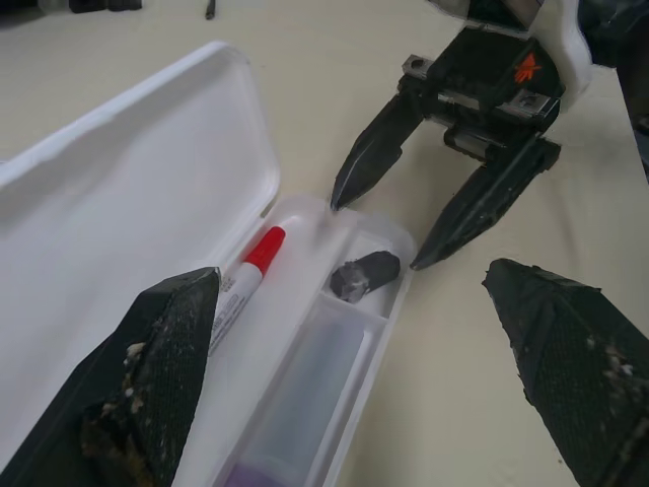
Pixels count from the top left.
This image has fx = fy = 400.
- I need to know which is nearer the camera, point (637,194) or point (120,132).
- point (120,132)
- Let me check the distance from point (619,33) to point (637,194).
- ~17.8 cm
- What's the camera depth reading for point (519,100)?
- ~16.1 cm
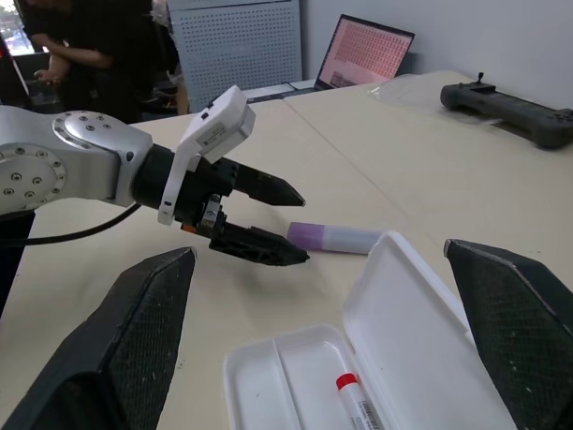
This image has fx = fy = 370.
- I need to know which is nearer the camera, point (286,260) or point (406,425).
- point (406,425)
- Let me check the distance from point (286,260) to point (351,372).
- ~9.1 cm
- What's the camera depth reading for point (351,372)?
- ~25.4 cm
